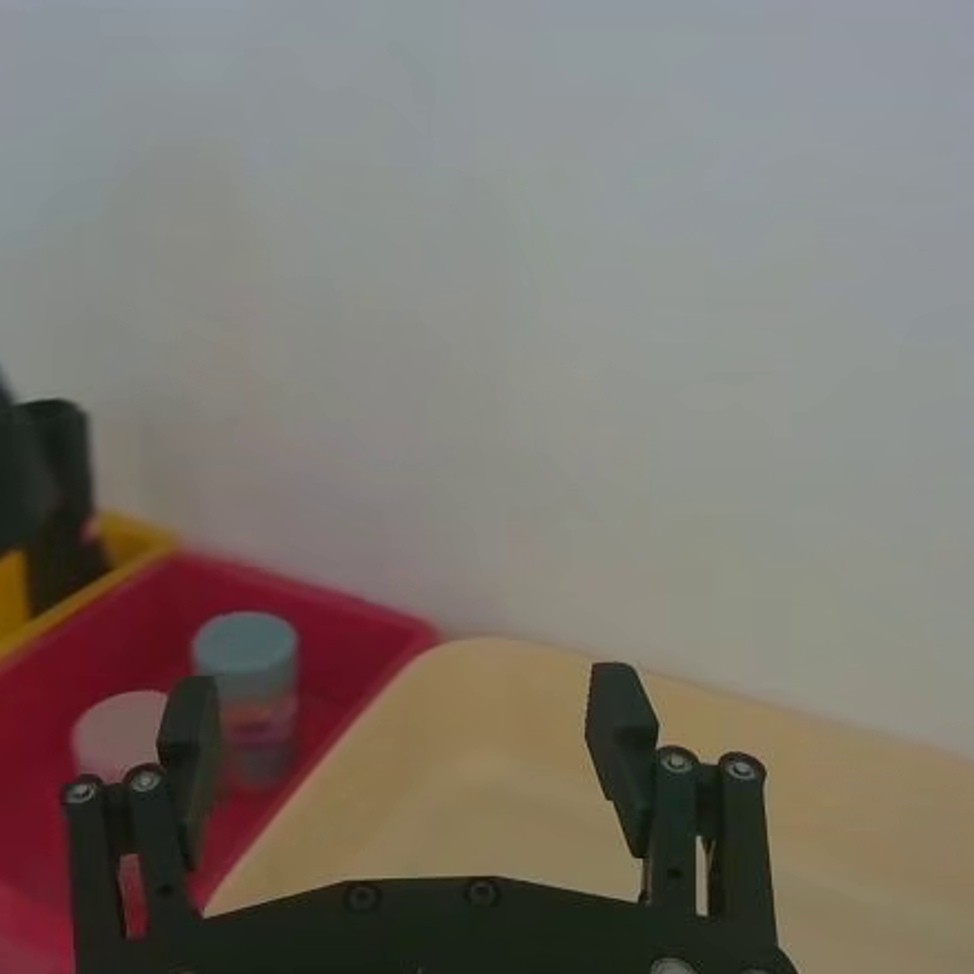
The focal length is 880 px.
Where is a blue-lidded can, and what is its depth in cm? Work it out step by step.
Location: (247, 650)
Edge pixels: (244, 612), (244, 786)
Apparent size = 786 − 612 = 174 px
Physical size ≈ 8.5 cm
Depth = focal length × physical size ÷ apparent size = 880 × 8.5 ÷ 174 = 43.0 cm
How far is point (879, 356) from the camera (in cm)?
32.1
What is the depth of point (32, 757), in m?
0.44
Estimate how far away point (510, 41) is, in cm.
34.9
